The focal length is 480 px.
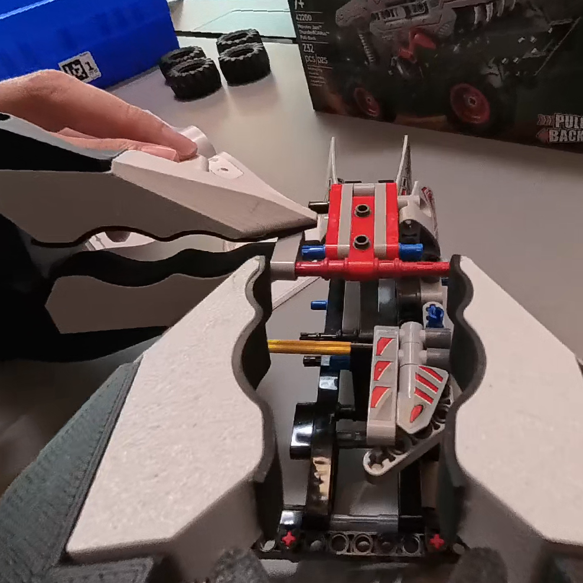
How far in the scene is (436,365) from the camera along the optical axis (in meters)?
0.137

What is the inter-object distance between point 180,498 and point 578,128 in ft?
1.108

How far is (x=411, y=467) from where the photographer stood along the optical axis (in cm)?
16.4

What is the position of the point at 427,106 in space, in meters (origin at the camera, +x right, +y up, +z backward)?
(0.110, 0.146, -0.367)

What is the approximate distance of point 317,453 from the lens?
0.162m

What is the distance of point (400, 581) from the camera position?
0.161m

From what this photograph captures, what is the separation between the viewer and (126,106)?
0.200 meters

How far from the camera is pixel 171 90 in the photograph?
59.0cm

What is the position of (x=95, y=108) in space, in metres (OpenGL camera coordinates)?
(-0.072, 0.069, -0.196)

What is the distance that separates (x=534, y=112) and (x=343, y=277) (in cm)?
25.0

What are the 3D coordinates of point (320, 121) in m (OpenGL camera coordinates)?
(0.031, 0.155, -0.440)

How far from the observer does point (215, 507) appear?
2.65 inches

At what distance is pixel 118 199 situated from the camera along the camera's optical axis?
0.523 ft

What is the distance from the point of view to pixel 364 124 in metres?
0.416
